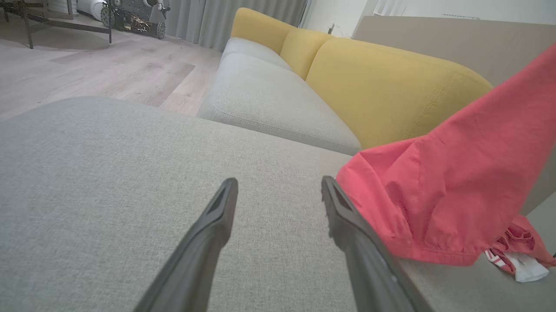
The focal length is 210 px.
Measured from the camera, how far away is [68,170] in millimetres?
215

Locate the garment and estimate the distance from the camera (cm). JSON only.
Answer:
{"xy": [456, 182], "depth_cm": 24.3}

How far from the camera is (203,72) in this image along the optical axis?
2025 millimetres

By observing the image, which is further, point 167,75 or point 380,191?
point 167,75

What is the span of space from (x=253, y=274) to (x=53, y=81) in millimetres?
1494

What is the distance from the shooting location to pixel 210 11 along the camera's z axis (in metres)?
2.991

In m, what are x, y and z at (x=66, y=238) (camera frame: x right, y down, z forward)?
(-0.172, 0.059, 0.164)

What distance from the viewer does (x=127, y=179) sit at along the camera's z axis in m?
0.230

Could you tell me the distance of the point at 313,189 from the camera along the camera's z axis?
322 mm

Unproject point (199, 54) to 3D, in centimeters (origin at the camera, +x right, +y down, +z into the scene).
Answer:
(-97.7, -138.0, 260.3)

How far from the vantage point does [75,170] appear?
0.719 ft

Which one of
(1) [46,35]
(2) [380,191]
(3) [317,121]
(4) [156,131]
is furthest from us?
(1) [46,35]

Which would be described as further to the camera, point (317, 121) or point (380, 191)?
point (317, 121)

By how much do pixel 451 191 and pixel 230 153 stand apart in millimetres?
298

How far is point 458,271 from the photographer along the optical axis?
0.929ft

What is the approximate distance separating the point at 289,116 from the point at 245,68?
1.623 ft

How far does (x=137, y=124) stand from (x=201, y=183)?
0.557 ft

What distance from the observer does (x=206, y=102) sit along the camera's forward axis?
25.30 inches
